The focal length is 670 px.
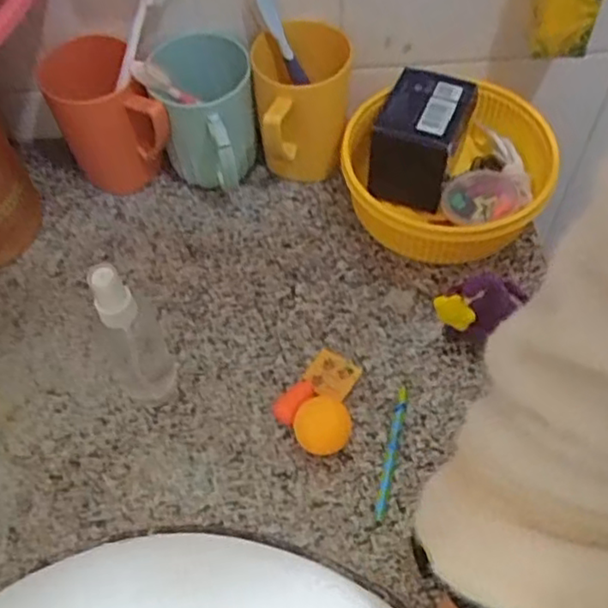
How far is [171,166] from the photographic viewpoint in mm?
580

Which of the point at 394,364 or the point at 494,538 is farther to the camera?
the point at 394,364

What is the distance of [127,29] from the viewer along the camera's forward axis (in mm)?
550

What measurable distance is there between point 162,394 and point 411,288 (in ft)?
0.684

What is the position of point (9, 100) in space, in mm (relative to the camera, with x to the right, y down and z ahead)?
(-252, -174, 576)

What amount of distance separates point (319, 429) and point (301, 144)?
23.3cm

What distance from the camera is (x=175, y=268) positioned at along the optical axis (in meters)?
0.553

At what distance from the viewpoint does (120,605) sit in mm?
407

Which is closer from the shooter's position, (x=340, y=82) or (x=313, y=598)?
(x=313, y=598)

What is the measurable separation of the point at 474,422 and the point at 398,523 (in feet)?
0.543

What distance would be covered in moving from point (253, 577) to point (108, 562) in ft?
0.302

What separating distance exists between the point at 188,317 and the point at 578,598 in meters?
0.343

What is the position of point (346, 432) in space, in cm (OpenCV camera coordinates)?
(2.9, 8.7, 45.8)

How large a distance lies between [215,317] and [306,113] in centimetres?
17.2

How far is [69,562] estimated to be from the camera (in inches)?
16.69

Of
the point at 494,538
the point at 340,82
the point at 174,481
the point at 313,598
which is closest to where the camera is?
the point at 494,538

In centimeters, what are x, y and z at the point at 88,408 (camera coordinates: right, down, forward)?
(-15.7, 7.6, 48.8)

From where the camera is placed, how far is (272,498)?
452 millimetres

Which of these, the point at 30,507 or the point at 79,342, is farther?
the point at 79,342

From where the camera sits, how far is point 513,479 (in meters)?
0.281

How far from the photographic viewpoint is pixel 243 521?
0.445 metres

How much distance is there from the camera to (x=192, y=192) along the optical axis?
58.4 centimetres

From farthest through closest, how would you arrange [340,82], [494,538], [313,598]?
1. [340,82]
2. [313,598]
3. [494,538]
